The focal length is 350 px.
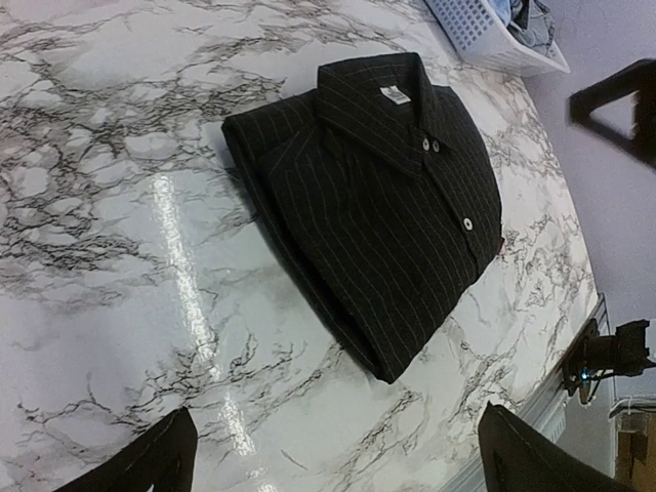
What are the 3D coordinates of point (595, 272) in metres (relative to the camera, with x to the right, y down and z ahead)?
(0.578, 0.042, 0.618)

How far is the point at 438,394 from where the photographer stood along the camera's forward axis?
303 millimetres

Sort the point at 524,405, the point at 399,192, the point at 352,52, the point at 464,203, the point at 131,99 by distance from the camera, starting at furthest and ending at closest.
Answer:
the point at 524,405, the point at 352,52, the point at 464,203, the point at 399,192, the point at 131,99

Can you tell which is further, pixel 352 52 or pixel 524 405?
pixel 524 405

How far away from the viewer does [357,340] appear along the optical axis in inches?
9.97

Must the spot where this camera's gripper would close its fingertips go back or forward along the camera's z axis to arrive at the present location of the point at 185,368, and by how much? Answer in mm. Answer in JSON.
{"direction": "forward", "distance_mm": 108}

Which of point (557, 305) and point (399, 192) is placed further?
point (557, 305)

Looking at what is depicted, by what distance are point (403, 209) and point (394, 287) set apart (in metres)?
0.065

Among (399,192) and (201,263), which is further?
(399,192)

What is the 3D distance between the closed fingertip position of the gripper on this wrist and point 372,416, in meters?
0.191

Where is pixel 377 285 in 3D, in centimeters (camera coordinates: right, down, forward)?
(3.2, 2.4, 25.5)

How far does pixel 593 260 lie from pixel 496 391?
0.485 meters

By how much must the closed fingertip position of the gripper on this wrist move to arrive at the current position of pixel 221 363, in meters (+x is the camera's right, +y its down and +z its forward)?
(-0.076, 0.020, 0.121)

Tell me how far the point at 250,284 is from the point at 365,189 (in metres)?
0.113

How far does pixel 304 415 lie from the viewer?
23.5 cm

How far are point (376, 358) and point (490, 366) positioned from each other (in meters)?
0.179

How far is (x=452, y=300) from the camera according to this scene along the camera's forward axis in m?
0.287

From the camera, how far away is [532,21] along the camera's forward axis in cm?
47.9

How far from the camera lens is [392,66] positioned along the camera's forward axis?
0.974 ft

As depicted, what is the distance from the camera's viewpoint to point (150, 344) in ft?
0.633

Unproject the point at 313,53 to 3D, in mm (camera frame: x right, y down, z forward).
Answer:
(-22, -203, 313)

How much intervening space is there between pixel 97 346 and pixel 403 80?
13.20 inches

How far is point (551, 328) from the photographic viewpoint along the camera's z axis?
444 mm

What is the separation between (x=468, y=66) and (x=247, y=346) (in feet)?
1.750

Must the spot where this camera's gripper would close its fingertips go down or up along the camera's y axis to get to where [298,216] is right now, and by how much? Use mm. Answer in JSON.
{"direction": "up", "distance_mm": 78}

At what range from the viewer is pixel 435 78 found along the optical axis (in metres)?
0.417

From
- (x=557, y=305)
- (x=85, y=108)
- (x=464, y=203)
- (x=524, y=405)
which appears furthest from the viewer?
(x=557, y=305)
